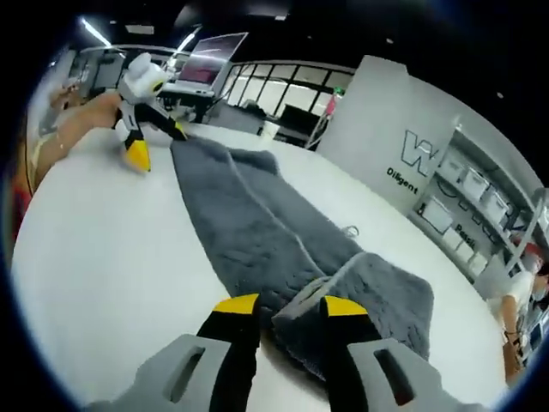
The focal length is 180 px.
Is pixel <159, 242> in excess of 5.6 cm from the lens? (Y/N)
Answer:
Y.
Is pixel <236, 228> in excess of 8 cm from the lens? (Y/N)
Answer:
Y.
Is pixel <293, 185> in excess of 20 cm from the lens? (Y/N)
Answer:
Y.
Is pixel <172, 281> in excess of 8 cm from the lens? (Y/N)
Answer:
Y.
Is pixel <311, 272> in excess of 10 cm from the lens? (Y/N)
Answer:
Y.
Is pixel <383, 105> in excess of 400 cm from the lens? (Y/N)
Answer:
N.
